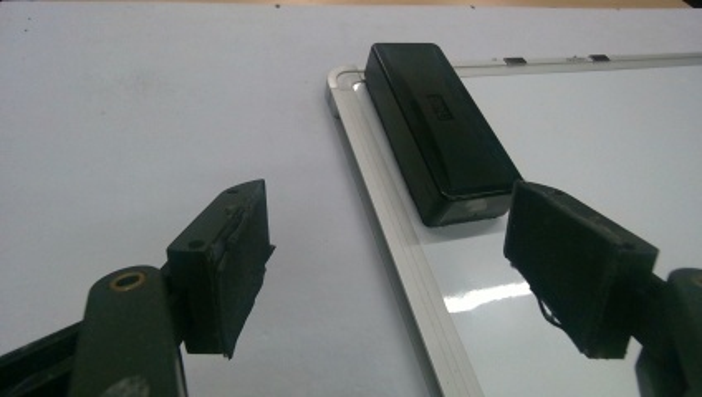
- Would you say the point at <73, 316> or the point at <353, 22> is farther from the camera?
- the point at <353, 22>
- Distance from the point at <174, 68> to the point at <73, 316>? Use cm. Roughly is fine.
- 17 centimeters
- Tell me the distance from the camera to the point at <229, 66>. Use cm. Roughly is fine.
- 26 centimeters
